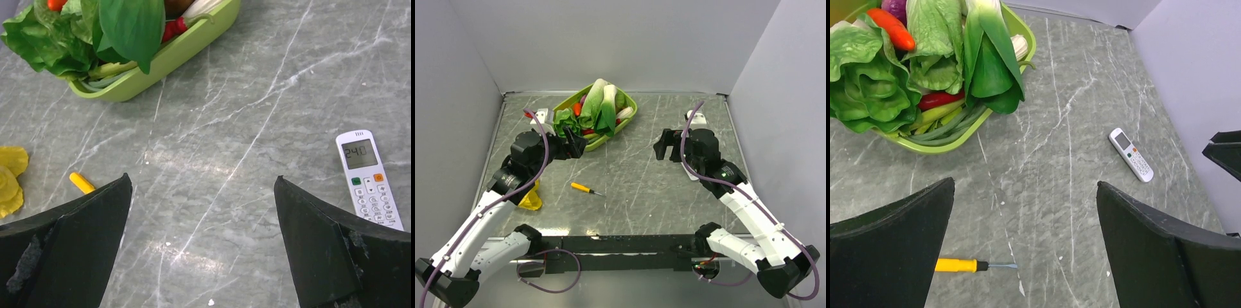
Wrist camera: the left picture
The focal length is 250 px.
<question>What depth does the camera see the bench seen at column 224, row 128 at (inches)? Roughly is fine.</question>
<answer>17</answer>
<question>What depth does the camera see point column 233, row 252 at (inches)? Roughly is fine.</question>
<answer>15</answer>
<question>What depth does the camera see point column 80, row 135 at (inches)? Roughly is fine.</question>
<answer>20</answer>
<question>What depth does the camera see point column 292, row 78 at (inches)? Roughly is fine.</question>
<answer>16</answer>
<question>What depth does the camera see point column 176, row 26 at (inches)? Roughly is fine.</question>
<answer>15</answer>
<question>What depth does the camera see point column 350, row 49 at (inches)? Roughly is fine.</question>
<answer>15</answer>
